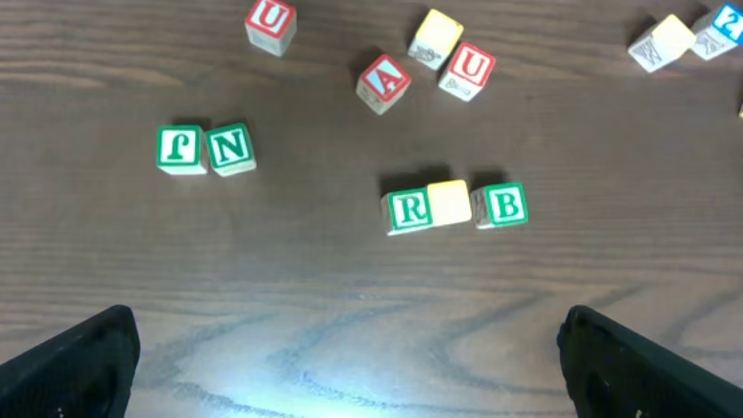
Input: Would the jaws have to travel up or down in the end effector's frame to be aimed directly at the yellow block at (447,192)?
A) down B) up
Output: A)
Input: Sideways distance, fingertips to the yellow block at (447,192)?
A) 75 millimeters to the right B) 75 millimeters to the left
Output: A)
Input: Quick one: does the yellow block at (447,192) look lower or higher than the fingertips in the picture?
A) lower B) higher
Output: B)
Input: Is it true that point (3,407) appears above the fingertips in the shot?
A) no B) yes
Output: A)
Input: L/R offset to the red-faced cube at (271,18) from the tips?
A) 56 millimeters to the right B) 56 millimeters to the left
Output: B)
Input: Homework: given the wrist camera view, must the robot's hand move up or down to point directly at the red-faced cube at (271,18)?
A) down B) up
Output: B)
